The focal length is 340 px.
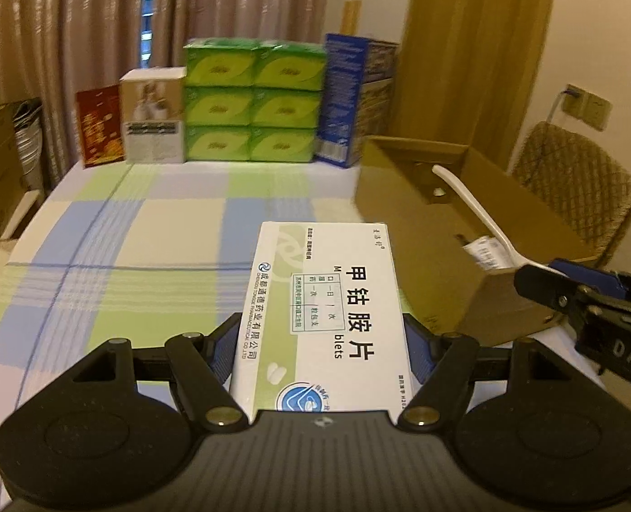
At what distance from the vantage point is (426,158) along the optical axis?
1.779 ft

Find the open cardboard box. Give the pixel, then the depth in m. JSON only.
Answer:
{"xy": [421, 230], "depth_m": 0.358}

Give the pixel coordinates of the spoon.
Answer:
(485, 220)

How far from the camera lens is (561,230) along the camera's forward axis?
362mm

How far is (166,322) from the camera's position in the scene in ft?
1.111

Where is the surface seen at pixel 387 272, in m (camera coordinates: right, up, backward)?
(0.033, -0.008, -0.151)

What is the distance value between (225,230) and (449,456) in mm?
459

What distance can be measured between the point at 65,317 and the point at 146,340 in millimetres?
115

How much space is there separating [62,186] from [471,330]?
2.293 feet

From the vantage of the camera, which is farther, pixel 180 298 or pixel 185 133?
pixel 185 133

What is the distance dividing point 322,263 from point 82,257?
0.397m

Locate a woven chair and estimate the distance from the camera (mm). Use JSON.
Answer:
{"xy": [575, 185], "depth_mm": 680}

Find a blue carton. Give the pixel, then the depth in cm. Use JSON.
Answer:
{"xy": [353, 95], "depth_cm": 59.2}

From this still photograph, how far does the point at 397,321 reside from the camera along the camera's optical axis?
5.23 inches

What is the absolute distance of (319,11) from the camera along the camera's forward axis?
1235mm

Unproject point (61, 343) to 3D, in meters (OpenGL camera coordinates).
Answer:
(-0.275, -0.100, -0.282)

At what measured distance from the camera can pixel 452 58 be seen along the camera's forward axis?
712mm

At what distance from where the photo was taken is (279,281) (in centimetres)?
14.8

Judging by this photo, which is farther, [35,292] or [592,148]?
[592,148]

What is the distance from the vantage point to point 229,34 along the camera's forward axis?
3.950 ft

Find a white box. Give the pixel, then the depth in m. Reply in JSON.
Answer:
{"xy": [153, 117], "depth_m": 0.550}

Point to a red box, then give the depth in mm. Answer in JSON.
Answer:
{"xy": [101, 126], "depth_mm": 528}

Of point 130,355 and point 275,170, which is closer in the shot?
point 130,355
